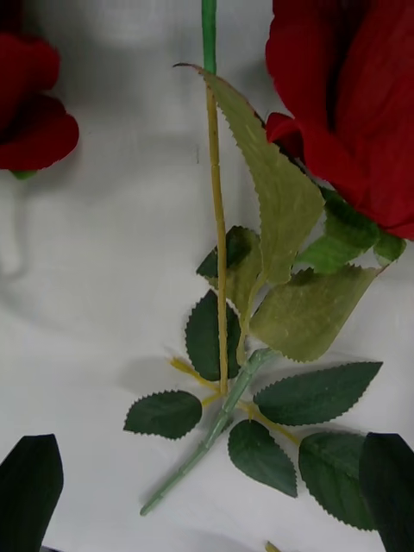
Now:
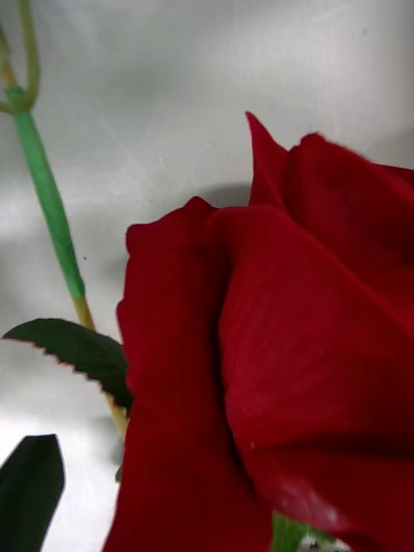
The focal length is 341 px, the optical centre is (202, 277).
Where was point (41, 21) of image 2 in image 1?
out of view
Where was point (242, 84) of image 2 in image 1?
out of view
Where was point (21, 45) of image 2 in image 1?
out of view
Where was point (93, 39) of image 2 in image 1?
out of view
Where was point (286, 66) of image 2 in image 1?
out of view
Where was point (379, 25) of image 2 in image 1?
out of view
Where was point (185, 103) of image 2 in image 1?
out of view
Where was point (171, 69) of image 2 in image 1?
out of view
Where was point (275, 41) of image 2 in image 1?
out of view
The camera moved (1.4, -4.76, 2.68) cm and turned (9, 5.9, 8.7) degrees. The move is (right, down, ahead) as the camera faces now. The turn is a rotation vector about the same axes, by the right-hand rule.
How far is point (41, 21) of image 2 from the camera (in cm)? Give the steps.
Match in image 1: out of view, so can't triangulate
Depth ≈ 8.3 cm
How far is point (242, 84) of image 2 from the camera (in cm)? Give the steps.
Match in image 1: out of view, so can't triangulate
Depth ≈ 8.0 cm
